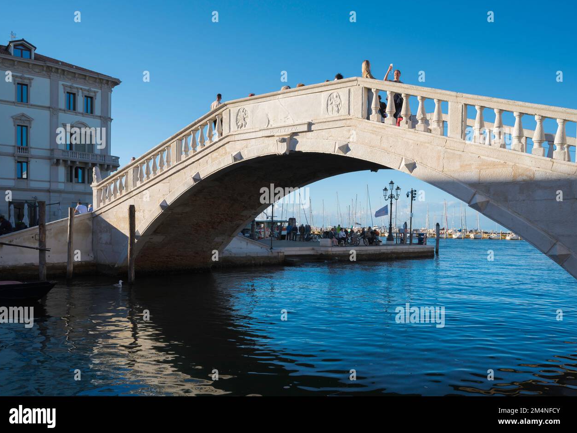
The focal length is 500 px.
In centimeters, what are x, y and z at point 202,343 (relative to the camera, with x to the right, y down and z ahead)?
(-134, 199, 779)

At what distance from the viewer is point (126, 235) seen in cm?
1372

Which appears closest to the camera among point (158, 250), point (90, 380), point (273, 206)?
point (90, 380)

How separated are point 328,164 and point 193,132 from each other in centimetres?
337

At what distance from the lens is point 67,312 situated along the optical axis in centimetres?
988

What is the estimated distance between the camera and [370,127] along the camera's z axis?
8.42m

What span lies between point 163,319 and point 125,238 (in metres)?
4.93

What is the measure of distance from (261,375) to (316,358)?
3.37 feet

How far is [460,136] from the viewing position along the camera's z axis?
719 cm

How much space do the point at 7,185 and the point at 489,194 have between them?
25.1 metres

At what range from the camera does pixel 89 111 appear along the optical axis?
93.7 feet

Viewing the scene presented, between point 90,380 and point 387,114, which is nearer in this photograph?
point 90,380

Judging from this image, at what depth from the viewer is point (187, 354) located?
7153 millimetres

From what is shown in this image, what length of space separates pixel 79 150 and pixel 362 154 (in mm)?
23738

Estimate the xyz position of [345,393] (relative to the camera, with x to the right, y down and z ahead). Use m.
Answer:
(0.63, 1.96, 5.52)

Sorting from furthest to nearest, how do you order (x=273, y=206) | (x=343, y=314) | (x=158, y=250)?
(x=273, y=206) > (x=158, y=250) > (x=343, y=314)

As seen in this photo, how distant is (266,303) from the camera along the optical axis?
11.6m

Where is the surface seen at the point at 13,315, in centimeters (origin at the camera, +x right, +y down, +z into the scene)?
(-527, 190, 953)

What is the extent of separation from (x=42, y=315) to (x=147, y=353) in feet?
12.0

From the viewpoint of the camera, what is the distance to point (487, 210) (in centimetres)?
673

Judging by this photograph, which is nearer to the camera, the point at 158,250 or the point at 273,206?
the point at 158,250

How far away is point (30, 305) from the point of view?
1025 cm

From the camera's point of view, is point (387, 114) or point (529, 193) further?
point (387, 114)
